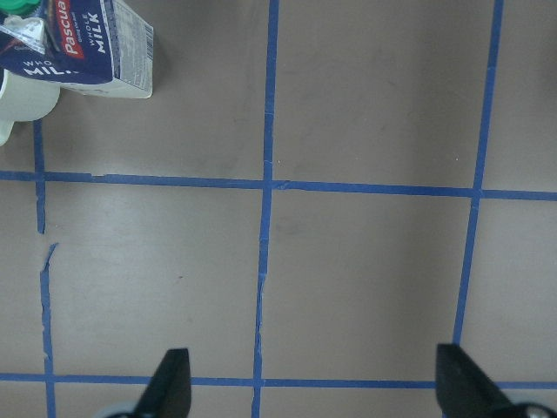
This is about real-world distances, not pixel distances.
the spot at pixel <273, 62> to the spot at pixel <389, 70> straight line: 4.9 inches
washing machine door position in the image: Not visible
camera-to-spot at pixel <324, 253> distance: 18.2 inches
